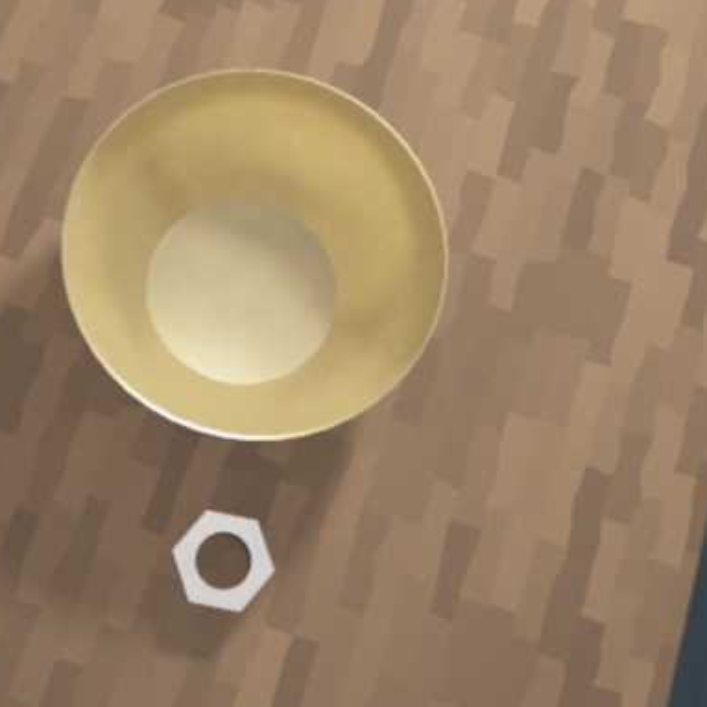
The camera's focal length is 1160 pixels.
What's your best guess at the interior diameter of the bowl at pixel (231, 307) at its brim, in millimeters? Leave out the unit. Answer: 160
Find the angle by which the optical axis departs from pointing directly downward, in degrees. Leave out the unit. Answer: 16
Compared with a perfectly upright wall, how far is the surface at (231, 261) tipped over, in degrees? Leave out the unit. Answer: 90
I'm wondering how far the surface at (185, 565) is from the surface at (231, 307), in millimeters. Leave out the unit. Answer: 122
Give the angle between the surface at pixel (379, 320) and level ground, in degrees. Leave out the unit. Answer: 52
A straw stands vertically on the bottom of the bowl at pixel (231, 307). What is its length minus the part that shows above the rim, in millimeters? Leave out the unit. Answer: 68
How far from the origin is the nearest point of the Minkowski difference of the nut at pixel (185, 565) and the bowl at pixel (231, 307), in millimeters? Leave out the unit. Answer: 36
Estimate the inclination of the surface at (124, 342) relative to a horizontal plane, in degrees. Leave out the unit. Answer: 51
